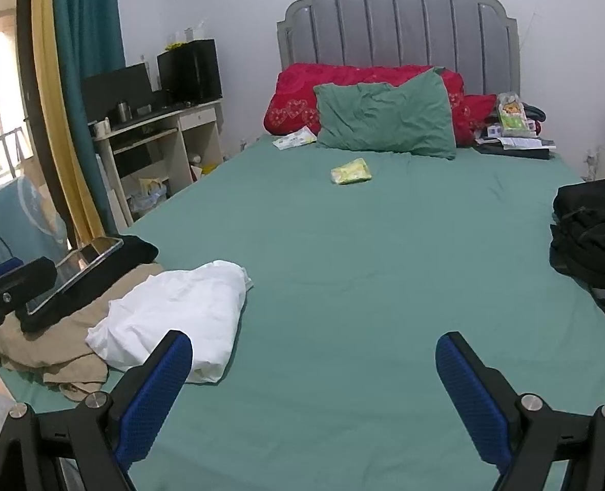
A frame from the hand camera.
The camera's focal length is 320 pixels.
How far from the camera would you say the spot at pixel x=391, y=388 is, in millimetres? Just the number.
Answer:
343
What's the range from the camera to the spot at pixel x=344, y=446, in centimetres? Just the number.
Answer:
28.7
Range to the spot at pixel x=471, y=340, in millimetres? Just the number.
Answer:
377
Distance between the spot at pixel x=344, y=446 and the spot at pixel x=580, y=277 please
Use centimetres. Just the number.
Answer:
50.4
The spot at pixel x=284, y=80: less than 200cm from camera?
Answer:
Yes
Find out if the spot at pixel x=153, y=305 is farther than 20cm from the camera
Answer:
Yes
